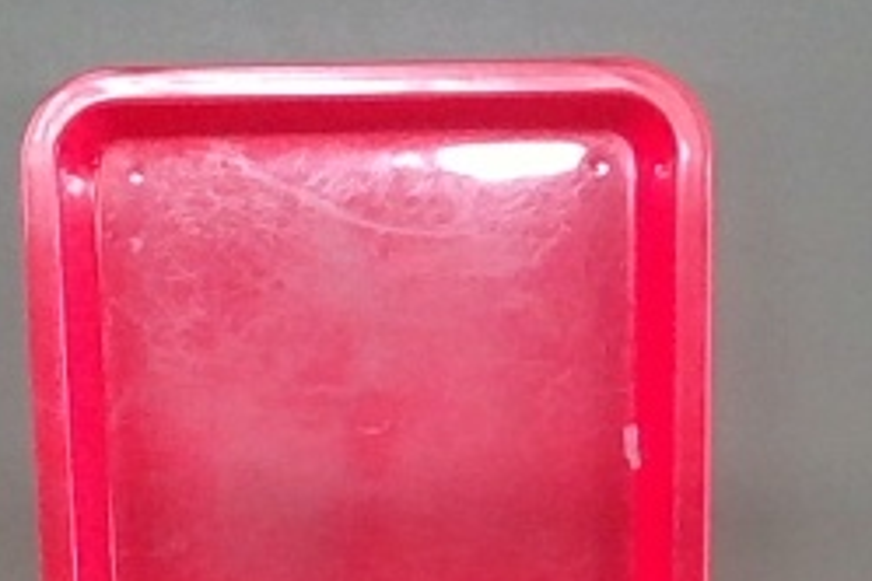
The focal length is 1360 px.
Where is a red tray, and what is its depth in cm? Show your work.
Position in the image: (369, 323)
Opposite edges: (41, 484), (706, 471)
Apparent size = sqrt((706 - 41)**2 + (484 - 471)**2) = 665 px
Actual size ~ 26.3 cm
Distance = focal length * actual size / apparent size = 1360 * 26.3 / 665 = 53.8 cm
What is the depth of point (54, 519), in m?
0.536
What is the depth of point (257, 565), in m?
0.568
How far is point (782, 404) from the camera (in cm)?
56.0
